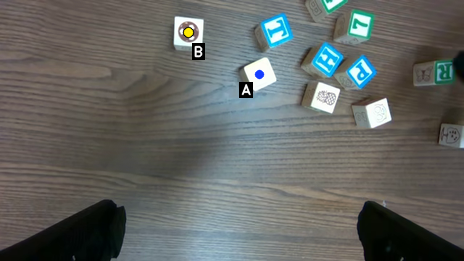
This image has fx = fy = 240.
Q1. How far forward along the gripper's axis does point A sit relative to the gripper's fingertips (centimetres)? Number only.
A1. 19.5

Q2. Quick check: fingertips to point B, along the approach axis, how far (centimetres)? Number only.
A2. 19.8

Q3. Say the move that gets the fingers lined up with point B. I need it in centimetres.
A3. 4.7 to the left, then 5.6 up

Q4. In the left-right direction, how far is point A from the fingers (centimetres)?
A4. 3.0 to the right

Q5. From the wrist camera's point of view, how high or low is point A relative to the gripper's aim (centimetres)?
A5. 1.3 up

